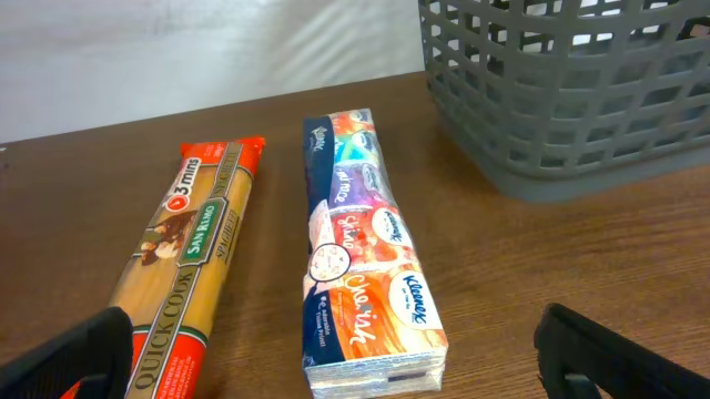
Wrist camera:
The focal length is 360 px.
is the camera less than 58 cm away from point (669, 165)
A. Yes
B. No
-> A.
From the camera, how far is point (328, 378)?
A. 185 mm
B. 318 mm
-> A.
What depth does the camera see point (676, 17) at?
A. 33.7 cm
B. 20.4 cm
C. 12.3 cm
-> B.
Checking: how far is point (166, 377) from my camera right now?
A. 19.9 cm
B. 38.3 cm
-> A.
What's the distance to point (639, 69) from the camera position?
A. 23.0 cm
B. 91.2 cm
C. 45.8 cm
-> A.
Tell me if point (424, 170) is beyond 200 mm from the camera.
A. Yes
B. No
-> A.
